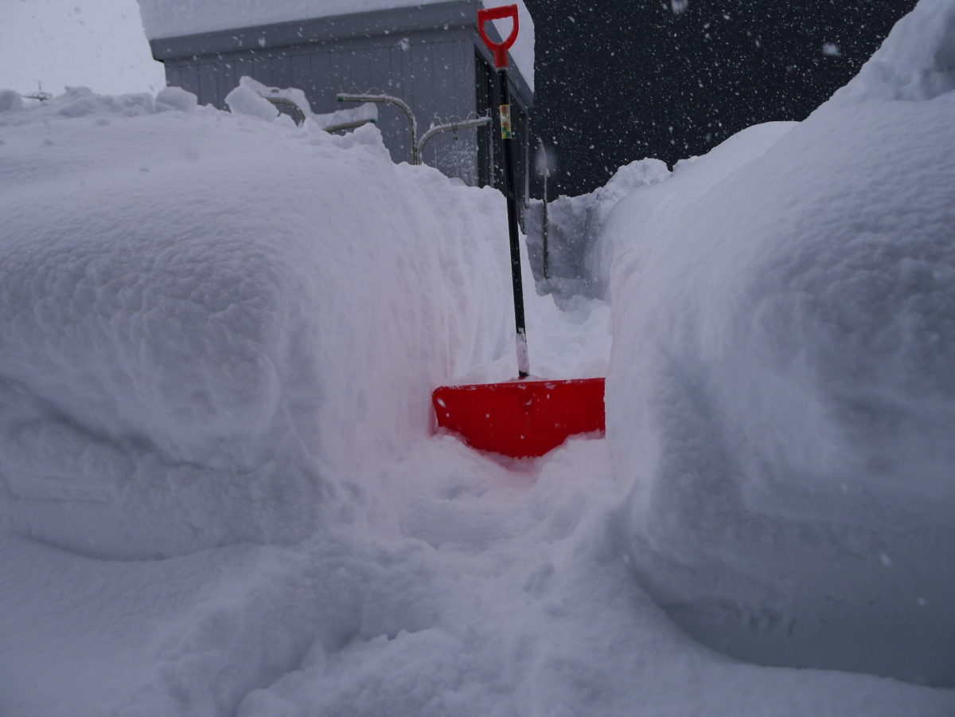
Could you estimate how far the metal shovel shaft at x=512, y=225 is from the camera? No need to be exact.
about 245 centimeters
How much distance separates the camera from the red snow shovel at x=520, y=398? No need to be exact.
about 215 centimeters
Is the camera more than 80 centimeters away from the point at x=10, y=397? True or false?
true
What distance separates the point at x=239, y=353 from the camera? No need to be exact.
about 158 centimeters
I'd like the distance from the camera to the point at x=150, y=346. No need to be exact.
about 159 centimeters
